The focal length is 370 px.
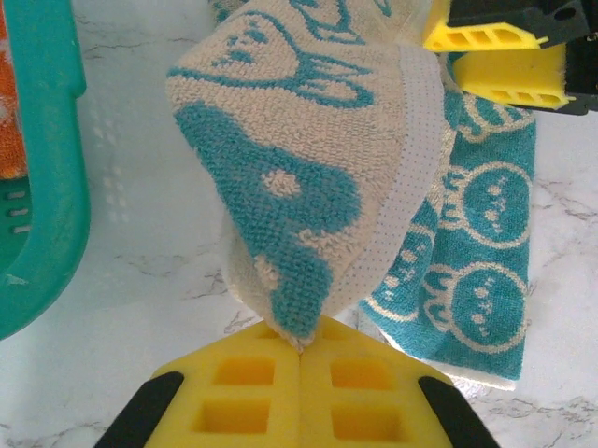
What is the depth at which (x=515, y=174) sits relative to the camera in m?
0.215

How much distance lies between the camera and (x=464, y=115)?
0.718 feet

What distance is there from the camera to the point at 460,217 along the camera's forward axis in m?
0.213

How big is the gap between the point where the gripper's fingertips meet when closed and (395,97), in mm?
75

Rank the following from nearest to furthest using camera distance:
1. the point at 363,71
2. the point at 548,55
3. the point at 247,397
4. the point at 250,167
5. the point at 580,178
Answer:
the point at 247,397, the point at 250,167, the point at 363,71, the point at 548,55, the point at 580,178

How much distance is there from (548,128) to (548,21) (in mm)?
135

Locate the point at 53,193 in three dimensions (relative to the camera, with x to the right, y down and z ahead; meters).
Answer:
(-0.063, -0.007, 0.094)

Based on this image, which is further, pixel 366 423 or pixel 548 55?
pixel 548 55

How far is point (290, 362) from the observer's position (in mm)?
70

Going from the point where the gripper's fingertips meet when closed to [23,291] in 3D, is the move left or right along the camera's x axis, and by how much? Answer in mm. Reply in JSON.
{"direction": "left", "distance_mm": 69}

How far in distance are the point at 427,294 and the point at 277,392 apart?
165 mm

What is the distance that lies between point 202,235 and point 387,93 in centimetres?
12.9

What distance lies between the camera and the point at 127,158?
0.658ft

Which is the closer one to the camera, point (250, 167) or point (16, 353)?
point (250, 167)

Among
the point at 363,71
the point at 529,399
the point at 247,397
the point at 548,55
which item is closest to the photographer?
the point at 247,397

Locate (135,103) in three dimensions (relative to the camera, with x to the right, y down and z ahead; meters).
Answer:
(-0.092, -0.067, 0.205)

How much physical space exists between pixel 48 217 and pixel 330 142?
7.5cm

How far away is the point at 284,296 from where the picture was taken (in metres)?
0.076

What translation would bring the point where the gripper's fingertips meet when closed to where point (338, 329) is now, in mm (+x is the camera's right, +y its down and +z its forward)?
(8, -5, -12)

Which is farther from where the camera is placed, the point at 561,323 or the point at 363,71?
the point at 561,323

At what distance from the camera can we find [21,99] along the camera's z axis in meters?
0.096

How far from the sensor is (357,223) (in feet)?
0.285

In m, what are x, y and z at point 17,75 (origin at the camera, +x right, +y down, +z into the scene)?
(-0.075, -0.039, 0.097)

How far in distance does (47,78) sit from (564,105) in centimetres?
21.6

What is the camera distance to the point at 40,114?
0.316ft

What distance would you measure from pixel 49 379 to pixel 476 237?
0.240 m

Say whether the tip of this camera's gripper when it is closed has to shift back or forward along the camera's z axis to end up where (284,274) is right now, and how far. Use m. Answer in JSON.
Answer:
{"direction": "back", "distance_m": 0.018}
